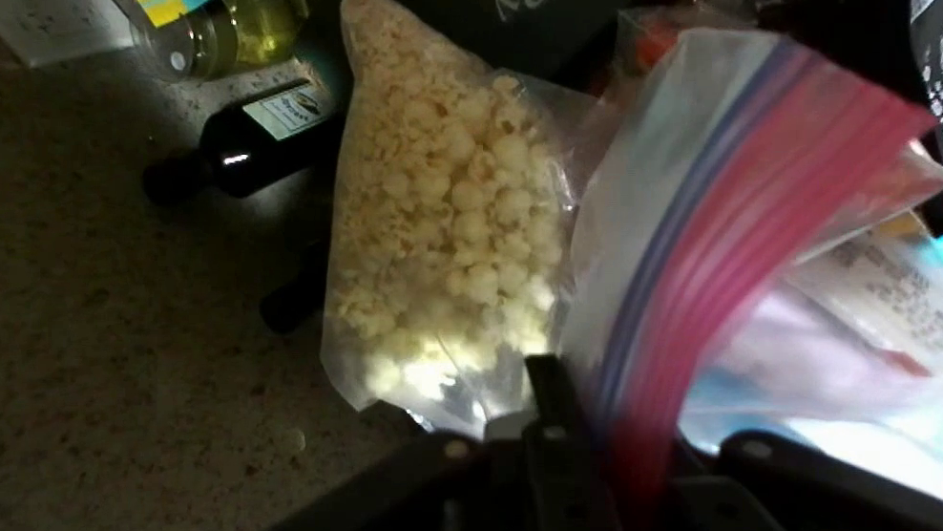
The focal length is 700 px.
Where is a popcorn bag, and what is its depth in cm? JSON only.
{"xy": [453, 202], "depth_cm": 29.3}
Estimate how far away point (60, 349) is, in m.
0.449
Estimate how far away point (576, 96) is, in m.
0.281
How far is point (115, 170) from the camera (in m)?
0.533
